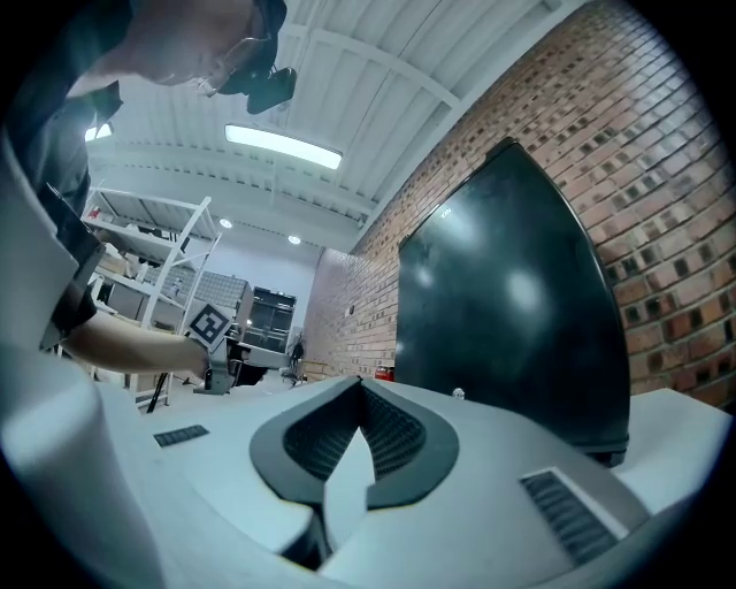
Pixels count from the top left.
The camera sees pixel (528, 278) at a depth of 0.168 metres.
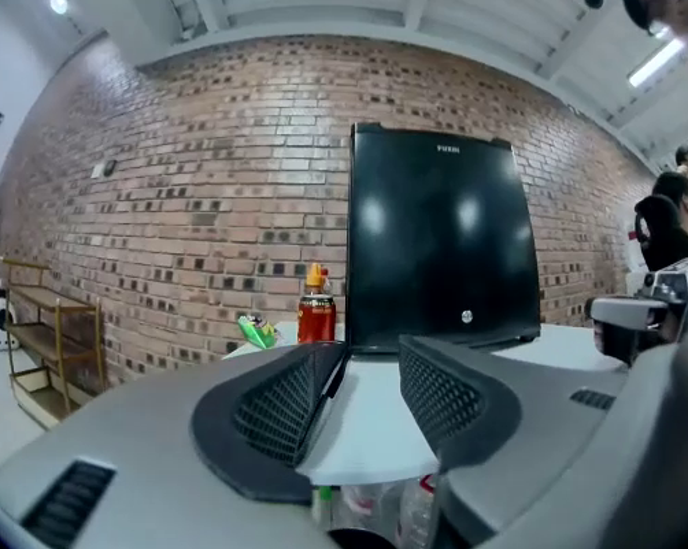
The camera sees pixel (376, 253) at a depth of 0.361 metres.
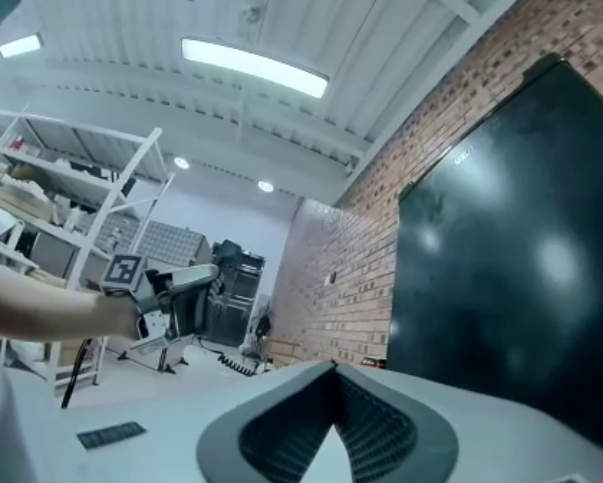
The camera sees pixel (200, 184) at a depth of 5.760 metres.
